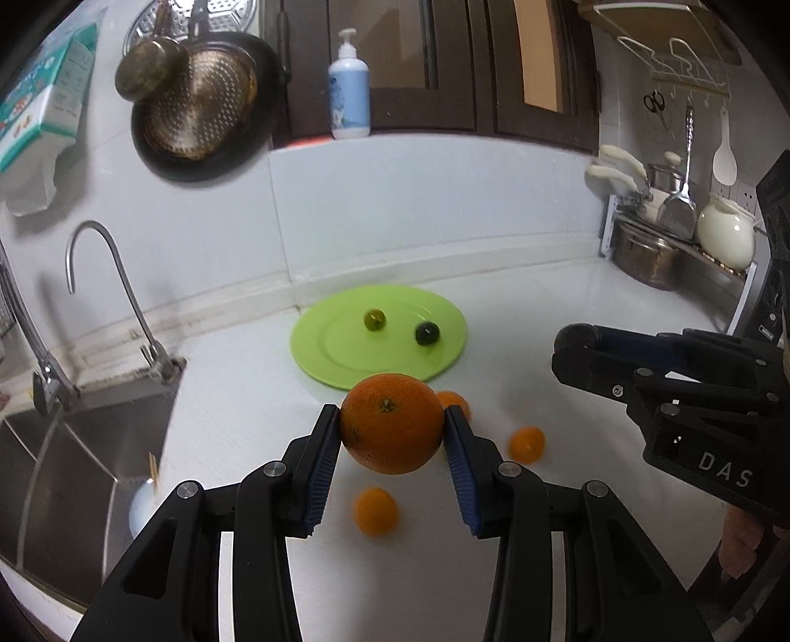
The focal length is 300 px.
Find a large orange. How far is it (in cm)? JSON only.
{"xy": [392, 423], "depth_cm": 9.4}
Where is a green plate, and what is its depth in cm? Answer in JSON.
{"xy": [341, 368], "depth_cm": 32.7}
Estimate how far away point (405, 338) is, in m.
0.376
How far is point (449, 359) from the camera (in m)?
0.322
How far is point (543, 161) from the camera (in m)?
0.458
